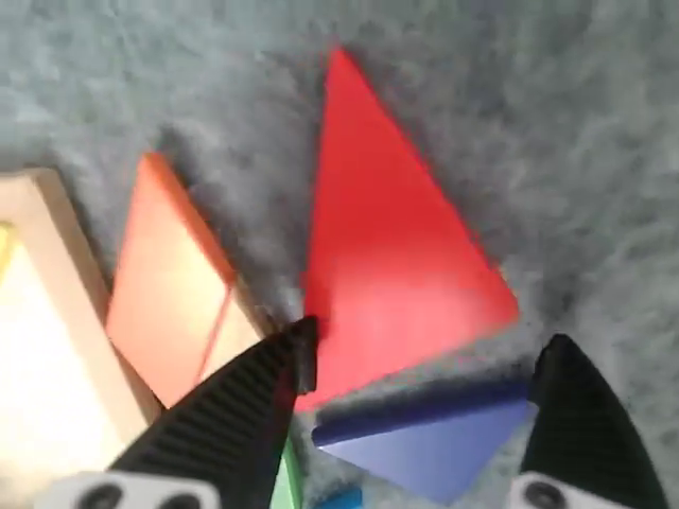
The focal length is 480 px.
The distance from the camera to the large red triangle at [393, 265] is 11 centimeters.
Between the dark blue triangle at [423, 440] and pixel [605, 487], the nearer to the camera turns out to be pixel [605, 487].
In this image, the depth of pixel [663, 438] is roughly 14 centimeters.
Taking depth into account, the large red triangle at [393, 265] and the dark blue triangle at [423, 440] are 6 centimeters apart.
